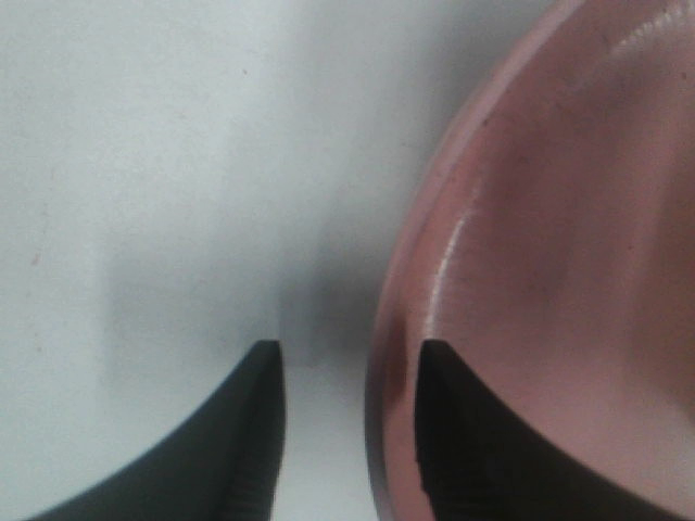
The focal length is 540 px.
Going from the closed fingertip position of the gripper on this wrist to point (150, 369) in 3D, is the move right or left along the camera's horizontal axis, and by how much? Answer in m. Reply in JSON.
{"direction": "left", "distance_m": 0.051}

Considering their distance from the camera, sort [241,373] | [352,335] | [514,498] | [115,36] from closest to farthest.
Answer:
1. [514,498]
2. [241,373]
3. [115,36]
4. [352,335]

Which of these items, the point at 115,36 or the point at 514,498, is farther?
the point at 115,36

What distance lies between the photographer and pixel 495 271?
0.125 meters

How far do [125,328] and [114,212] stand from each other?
0.097 ft

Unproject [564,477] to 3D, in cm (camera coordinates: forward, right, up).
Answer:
(7.0, 2.8, -3.0)

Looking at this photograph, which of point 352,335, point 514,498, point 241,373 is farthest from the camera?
point 352,335

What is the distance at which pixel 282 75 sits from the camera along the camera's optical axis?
0.416 feet

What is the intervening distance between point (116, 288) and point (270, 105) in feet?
0.192

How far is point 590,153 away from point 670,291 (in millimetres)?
45

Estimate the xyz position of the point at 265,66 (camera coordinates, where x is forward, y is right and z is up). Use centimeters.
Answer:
(12.6, -1.9, 4.0)

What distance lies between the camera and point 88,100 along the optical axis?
0.408ft

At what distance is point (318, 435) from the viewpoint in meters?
0.148

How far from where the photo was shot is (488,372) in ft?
0.428

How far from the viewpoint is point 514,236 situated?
0.404 ft

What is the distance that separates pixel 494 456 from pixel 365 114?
83mm

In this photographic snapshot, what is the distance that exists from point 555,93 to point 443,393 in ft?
0.213

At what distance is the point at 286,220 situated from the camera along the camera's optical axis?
13.4 centimetres

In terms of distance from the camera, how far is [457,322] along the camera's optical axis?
126mm

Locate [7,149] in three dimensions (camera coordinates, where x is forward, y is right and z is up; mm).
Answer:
(125, -78, 21)

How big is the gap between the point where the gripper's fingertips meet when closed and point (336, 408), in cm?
3.0

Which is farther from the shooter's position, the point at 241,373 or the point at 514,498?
the point at 241,373

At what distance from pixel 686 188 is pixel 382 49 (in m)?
0.079

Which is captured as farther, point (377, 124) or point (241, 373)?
point (377, 124)

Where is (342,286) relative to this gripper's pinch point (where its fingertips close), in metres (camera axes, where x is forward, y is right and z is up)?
(0.019, -0.001, 0.019)

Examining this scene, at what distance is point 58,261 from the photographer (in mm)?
132

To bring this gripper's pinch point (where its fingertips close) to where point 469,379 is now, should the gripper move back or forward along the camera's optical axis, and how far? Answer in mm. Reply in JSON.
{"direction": "back", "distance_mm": 22}
